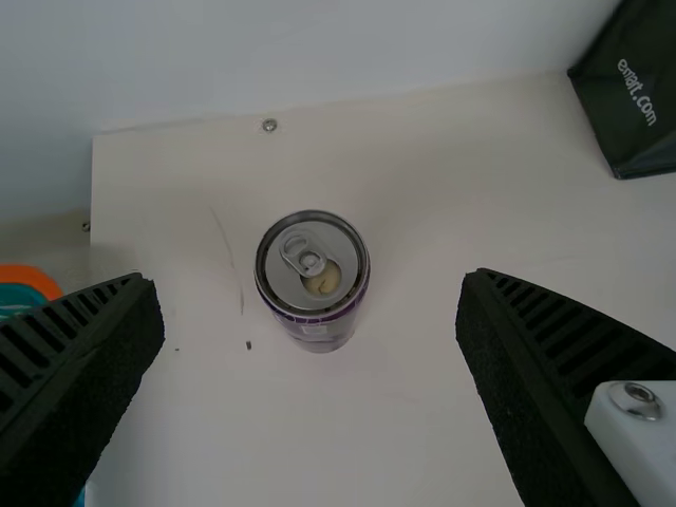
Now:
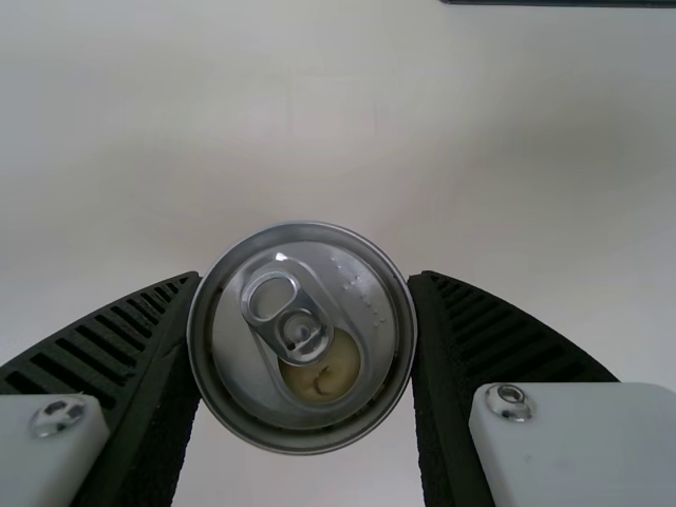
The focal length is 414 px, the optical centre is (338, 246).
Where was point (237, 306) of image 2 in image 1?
moved
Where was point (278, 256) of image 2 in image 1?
moved
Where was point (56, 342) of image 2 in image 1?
on the gripper
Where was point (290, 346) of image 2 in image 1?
moved
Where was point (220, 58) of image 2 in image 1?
[450, 262]
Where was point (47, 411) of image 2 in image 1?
on the gripper
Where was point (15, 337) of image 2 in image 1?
out of view
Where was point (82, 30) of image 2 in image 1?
hidden
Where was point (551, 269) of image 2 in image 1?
out of view
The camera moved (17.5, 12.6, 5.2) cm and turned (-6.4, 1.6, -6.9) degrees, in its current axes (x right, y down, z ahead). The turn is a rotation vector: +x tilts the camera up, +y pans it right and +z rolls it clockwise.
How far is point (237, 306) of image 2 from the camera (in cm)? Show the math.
Match in image 1: it moved, so can't triangulate
Depth ≈ 10.6 cm
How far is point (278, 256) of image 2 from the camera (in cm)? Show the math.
Match in image 1: it moved, so can't triangulate
Depth ≈ 11.0 cm
